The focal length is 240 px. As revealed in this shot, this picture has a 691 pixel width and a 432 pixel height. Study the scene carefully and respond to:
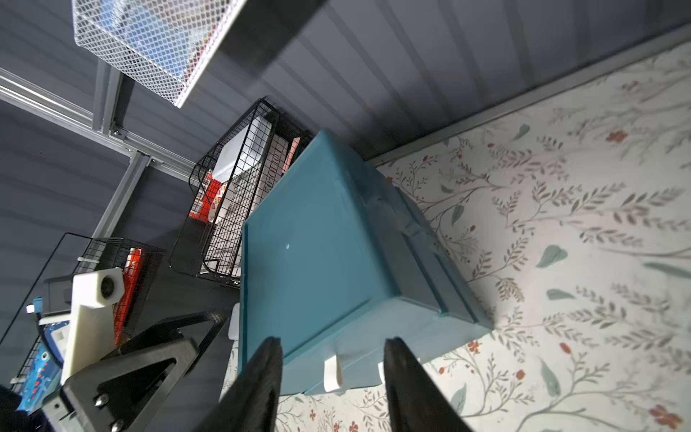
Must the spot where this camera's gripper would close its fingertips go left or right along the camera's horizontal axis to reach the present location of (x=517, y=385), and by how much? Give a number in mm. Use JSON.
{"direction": "right", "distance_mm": 190}

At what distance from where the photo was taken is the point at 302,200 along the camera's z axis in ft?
0.84

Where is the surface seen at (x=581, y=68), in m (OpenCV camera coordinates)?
(0.327, -0.179, 0.322)

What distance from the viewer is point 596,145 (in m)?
0.28

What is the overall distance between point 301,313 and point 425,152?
0.36m

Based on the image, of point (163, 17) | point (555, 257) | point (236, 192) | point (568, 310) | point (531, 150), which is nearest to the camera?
point (163, 17)

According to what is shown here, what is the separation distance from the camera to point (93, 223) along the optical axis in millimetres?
558

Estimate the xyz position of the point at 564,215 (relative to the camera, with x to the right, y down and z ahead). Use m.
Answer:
(0.260, 0.003, 0.276)

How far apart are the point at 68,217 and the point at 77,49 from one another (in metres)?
0.33

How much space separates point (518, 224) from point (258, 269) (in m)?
0.32

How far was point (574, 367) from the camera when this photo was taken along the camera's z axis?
23.1cm

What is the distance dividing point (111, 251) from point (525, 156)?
2.639 ft

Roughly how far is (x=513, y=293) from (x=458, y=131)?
25.4cm

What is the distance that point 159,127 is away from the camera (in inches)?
22.67

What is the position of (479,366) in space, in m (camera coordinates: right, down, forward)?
(0.167, 0.167, 0.282)

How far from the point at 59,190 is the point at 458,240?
81.0 cm

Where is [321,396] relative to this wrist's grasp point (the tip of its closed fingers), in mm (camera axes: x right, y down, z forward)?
(-27, 247, 324)

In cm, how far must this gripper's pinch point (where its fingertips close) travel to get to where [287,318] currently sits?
12.8

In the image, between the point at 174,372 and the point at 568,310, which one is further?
the point at 568,310

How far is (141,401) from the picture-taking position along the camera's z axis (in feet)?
0.59

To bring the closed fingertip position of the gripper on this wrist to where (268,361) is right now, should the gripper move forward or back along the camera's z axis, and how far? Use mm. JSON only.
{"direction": "back", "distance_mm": 17}

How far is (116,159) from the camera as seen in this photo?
604mm

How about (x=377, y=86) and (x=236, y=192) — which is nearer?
(x=377, y=86)

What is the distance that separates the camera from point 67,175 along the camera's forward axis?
541 mm

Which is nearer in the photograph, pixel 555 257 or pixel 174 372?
pixel 174 372

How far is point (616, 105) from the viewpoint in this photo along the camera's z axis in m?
0.28

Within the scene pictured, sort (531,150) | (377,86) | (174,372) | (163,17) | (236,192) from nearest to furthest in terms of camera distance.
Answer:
(174,372) < (163,17) < (531,150) < (377,86) < (236,192)
